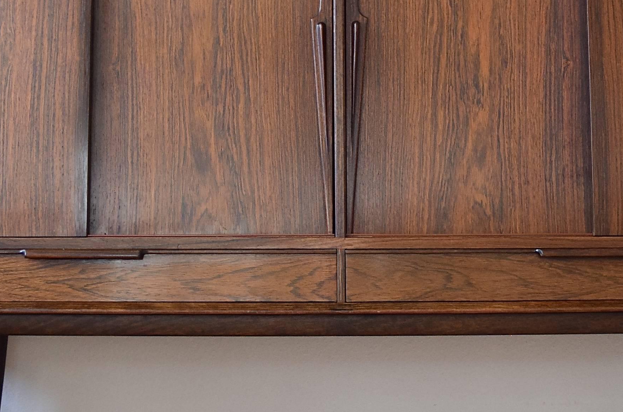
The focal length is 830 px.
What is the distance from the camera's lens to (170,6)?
1.63m

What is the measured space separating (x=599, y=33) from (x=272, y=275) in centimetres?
78

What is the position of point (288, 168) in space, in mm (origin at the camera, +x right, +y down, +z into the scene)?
(-42, -71, 1578)

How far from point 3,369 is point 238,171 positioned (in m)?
0.80

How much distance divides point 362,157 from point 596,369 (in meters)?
0.87

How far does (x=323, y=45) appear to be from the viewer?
159cm

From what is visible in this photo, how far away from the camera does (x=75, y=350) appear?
202 centimetres

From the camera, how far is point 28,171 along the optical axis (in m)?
1.60

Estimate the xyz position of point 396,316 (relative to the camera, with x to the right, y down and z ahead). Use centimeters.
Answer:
(16, 21, 157)

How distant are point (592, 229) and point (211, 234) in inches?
28.4

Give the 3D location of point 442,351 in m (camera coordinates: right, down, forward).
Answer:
(0.32, 0.35, 1.99)

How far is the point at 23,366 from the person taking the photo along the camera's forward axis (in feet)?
6.64

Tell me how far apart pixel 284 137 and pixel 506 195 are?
1.43 feet

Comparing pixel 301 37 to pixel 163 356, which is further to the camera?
pixel 163 356

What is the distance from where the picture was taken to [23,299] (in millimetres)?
1592

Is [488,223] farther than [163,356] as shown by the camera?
No

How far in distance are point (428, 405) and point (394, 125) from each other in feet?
2.48

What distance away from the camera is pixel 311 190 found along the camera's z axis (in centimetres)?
157

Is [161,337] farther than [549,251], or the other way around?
[161,337]

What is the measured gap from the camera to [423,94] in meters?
1.58

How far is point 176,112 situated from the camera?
160cm
